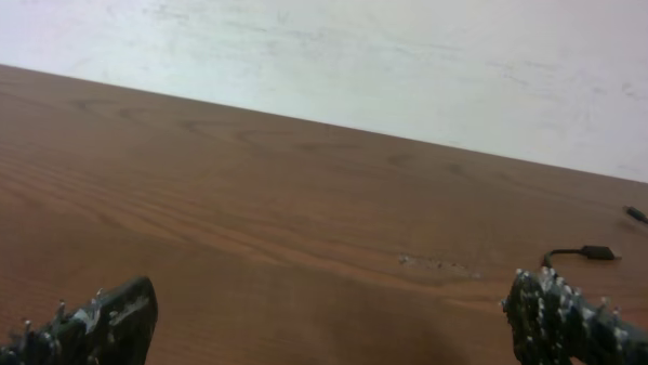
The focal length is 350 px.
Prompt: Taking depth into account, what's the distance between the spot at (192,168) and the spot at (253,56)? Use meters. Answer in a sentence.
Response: distance from the spot at (192,168) to the spot at (253,56) is roughly 0.242 m

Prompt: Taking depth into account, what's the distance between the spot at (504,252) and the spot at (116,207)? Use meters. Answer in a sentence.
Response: distance from the spot at (504,252) to the spot at (116,207) is roughly 0.421 m

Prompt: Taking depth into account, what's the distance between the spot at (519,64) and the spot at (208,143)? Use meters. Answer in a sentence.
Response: distance from the spot at (519,64) to the spot at (208,143) is roughly 0.474 m

